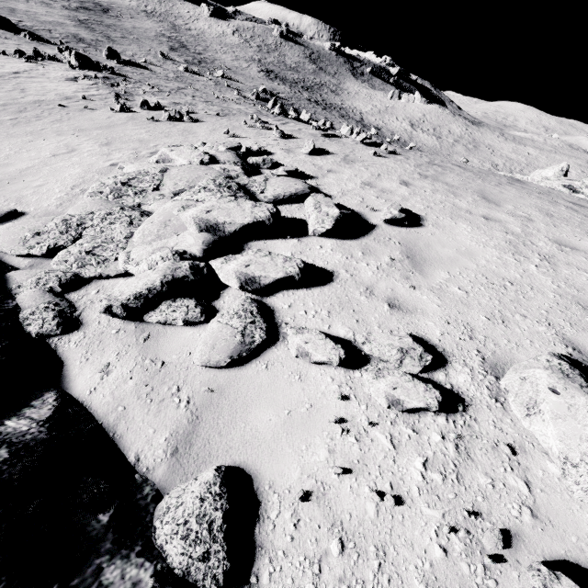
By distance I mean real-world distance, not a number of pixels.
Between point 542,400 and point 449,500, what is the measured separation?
1.20 meters

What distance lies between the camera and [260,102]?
40156 millimetres

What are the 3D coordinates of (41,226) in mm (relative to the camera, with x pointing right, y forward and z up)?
(-4366, 5090, 1169)

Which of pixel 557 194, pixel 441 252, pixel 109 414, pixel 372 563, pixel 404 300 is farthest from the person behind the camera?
pixel 557 194

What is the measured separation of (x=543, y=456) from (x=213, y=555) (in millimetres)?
2733

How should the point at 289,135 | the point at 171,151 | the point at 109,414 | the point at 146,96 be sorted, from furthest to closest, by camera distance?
the point at 146,96 > the point at 289,135 > the point at 171,151 > the point at 109,414

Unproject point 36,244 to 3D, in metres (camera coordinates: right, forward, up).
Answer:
(-4.23, 4.82, 0.81)

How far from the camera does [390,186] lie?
24.7ft

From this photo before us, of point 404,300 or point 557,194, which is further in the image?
point 557,194

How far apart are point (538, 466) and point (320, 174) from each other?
7566 mm

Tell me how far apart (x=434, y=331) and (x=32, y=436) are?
4.05 metres

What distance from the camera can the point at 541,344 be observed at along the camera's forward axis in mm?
3424

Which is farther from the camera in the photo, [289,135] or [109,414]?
[289,135]

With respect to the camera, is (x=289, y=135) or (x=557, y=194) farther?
(x=289, y=135)

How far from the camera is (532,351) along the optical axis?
334cm

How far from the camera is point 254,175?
789 cm

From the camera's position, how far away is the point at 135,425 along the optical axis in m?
2.77

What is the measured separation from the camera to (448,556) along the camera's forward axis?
2.04 meters

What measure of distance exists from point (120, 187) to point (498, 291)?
23.8ft

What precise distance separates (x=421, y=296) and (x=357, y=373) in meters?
1.63

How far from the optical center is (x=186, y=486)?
2.32 meters

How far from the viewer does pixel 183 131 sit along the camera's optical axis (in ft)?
37.9

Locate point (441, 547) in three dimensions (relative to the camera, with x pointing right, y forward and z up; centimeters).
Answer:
(104, 207, -179)
